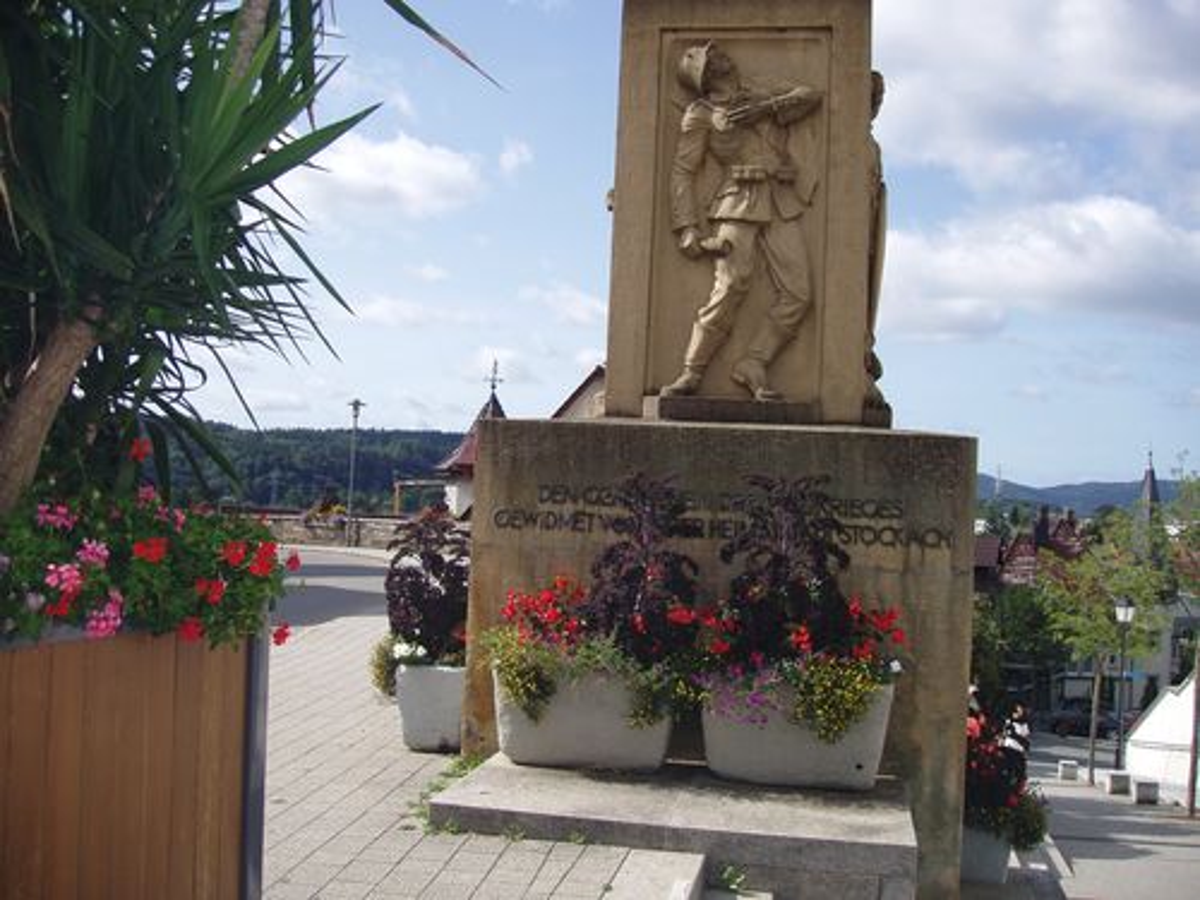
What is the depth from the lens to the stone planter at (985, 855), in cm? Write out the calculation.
Opposite edges: (985, 831), (985, 884)
True size across the line of sight ≈ 28.5 cm
Size in pixels = 884 - 831 = 53 px
Focal length ≈ 1520 px
Distance from the camera = focal length * true size / size in pixels = 1520 * 28.5 / 53 = 817.4 cm
